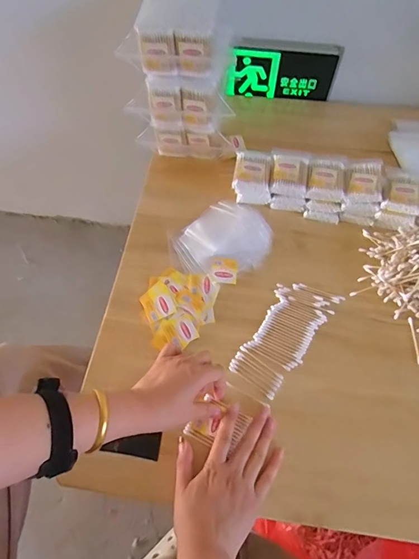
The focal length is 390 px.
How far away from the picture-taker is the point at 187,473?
462 mm

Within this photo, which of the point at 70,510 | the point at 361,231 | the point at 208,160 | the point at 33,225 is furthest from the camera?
the point at 33,225

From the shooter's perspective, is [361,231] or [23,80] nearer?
[361,231]

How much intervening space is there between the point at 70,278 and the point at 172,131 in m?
0.674

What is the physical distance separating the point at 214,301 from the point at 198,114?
31.6 centimetres

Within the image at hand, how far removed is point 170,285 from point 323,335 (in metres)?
0.241

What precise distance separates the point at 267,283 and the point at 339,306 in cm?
11.3

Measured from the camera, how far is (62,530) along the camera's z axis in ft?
2.827

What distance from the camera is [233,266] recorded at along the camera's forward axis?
24.35 inches

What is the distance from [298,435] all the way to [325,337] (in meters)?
0.143

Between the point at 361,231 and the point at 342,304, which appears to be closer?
the point at 342,304

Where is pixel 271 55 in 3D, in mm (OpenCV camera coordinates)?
(119, -427, 743)

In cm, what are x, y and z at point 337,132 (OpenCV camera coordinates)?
(25.8, -29.5, 78.3)

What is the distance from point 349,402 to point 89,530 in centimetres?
69.1

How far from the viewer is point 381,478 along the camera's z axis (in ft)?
1.525

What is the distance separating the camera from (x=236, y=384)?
526mm

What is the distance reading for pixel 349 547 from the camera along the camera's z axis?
0.789 m

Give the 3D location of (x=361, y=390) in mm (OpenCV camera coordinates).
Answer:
(205, 150, 527)

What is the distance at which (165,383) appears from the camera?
0.454 m

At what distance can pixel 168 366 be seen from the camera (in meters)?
0.481

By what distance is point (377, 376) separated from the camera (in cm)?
53.6

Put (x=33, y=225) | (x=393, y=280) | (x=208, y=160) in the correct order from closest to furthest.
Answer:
(x=393, y=280)
(x=208, y=160)
(x=33, y=225)

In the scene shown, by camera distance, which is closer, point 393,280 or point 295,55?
point 393,280
